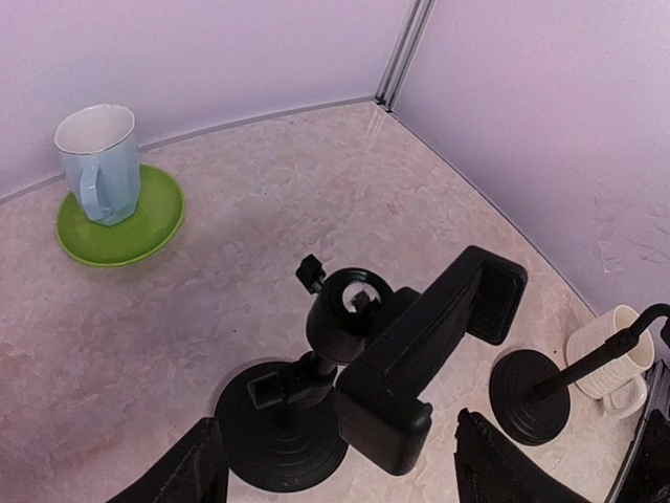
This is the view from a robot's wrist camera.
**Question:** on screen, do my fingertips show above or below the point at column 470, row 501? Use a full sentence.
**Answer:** In the photo, the fingertips are above the point at column 470, row 501.

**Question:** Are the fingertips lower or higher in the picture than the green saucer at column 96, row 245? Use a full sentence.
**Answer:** The fingertips are lower in the picture.

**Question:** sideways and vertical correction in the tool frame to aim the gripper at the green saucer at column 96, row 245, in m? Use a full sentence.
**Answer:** Aligning the claw with the green saucer at column 96, row 245 in the tool frame takes 0.248 m left and 0.052 m down.

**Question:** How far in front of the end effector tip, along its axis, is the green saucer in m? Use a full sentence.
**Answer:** Along the tool axis, the green saucer sits beyond the tool tip by 0.237 m.

